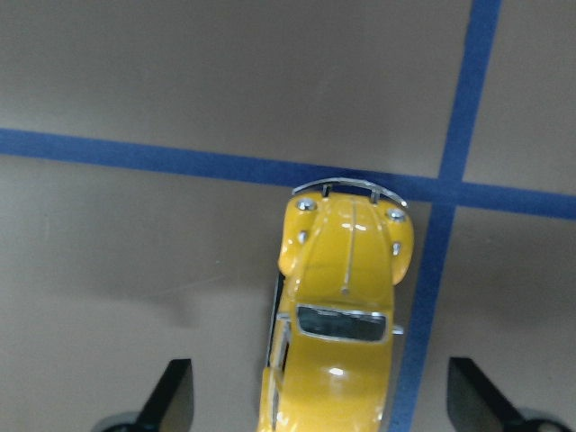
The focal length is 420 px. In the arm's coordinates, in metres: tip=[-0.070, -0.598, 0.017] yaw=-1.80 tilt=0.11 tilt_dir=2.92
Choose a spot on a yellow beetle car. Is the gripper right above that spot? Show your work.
Yellow beetle car: at (342, 333)
Spot straight below the gripper: (322, 367)
Gap right in the picture ≈ 0.005 m
Gap up in the picture ≈ 0.023 m
Picture right, in the arm's axes = (cos(yaw), sin(yaw)) = (cos(-1.80), sin(-1.80)) = (-0.227, -0.974)
Picture up, in the arm's axes = (-sin(yaw), cos(yaw)) = (0.974, -0.227)
Move = gap right × picture right + gap up × picture up = 0.005 × (-0.227, -0.974) + 0.023 × (0.974, -0.227) = (0.021, -0.010) m
Target = tip + move = (-0.070, -0.598) + (0.021, -0.010) = (-0.049, -0.608) m
Length of the move = √(0.021² + (-0.010)²) = 0.023 m
Lined up (within 0.02 m)? 0.023 ≥ 0.02, so no
